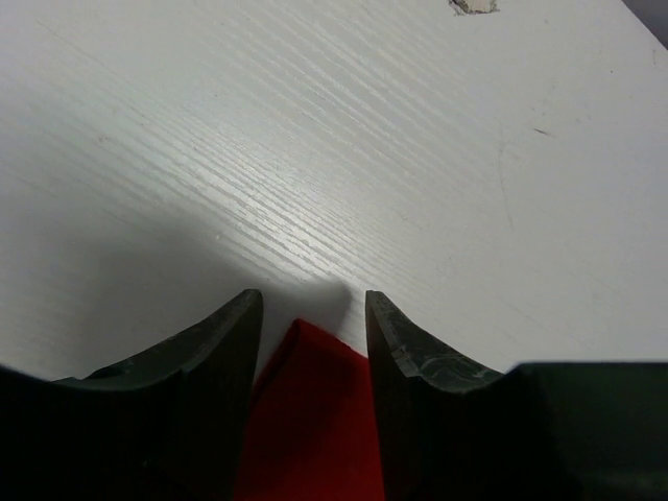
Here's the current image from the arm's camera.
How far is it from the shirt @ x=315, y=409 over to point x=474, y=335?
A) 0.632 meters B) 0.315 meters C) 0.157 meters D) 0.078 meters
D)
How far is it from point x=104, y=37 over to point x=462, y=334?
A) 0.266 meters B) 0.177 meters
B)
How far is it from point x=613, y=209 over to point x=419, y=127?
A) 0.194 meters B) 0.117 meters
B)
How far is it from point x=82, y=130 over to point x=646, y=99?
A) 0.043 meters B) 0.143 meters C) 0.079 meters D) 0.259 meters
D)
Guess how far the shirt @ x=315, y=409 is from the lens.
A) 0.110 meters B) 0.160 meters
B)
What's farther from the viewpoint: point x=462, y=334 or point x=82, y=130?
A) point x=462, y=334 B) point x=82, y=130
A)
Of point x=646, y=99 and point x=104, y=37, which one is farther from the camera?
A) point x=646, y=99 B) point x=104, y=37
A)
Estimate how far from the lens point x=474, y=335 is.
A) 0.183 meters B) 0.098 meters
A)
